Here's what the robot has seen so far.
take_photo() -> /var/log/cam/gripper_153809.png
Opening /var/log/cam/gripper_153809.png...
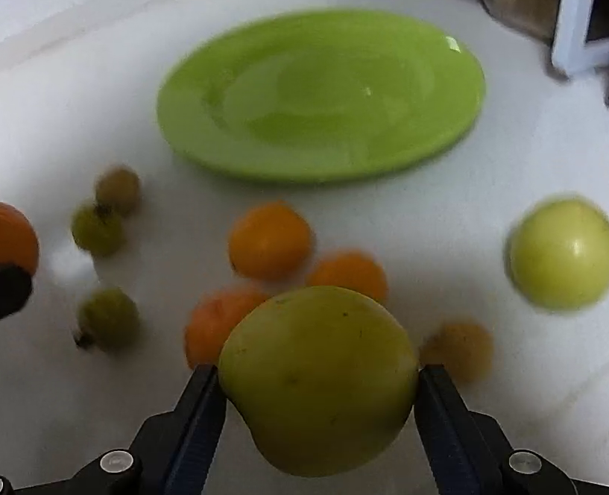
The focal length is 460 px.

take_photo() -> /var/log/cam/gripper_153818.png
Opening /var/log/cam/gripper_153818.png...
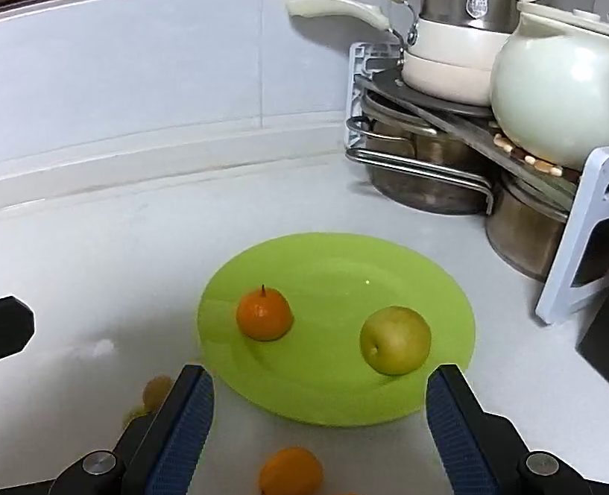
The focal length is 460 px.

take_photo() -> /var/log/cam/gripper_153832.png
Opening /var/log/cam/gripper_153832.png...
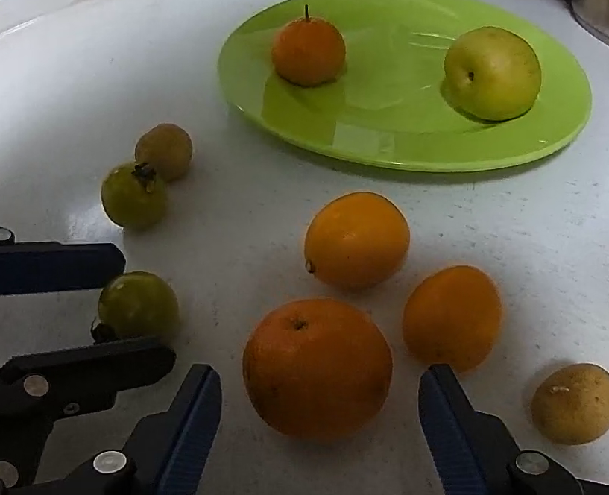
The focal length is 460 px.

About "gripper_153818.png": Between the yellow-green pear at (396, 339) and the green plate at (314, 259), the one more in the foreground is the yellow-green pear.
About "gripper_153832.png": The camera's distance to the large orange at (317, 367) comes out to 11 cm.
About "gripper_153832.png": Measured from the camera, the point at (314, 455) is 13 cm away.
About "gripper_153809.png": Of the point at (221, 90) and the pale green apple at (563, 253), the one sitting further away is the point at (221, 90).
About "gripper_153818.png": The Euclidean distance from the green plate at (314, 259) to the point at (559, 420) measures 26 cm.
